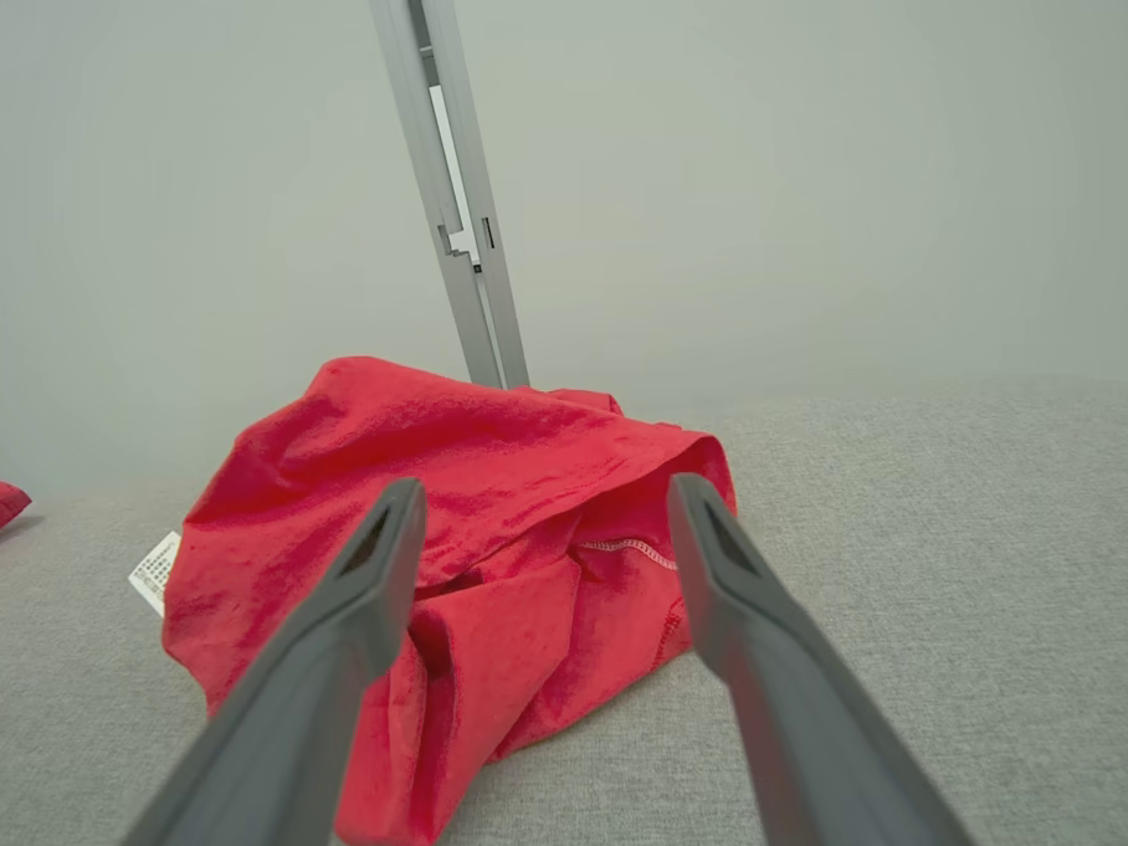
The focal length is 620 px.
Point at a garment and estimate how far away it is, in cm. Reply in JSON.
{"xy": [549, 606], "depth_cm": 25.0}
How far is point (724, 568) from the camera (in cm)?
8.7
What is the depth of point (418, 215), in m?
0.714
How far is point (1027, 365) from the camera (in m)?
0.690
